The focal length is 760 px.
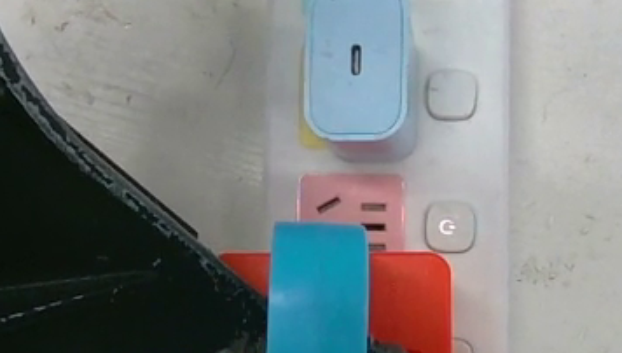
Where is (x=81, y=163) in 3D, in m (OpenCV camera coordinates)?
(-0.041, -0.002, 0.139)

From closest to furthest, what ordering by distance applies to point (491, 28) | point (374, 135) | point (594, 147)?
point (374, 135) → point (491, 28) → point (594, 147)

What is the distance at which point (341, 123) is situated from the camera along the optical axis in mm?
201

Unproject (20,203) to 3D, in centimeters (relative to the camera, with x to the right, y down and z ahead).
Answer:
(-5.1, 0.5, 13.5)

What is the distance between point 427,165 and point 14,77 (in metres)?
0.139

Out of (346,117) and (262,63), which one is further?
(262,63)

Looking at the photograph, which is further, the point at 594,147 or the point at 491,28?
the point at 594,147

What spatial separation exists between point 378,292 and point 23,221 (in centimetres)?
7.9

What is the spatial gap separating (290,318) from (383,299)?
5.8cm

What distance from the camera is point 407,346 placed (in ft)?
0.567

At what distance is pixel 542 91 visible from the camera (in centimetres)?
27.0

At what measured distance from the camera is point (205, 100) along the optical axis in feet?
0.926

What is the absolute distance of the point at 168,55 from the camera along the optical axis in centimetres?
28.7

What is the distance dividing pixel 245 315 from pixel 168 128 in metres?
0.128

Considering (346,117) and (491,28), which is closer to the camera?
(346,117)

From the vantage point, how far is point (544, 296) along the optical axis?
0.848ft

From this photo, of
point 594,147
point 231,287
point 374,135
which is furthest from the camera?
point 594,147

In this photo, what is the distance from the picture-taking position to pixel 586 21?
0.896 ft

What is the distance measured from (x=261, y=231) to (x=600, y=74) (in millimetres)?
132

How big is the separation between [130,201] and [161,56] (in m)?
0.150

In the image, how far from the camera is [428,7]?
0.245 metres

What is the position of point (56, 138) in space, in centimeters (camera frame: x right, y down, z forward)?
(-4.4, -0.6, 13.4)

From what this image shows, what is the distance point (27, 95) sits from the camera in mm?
129
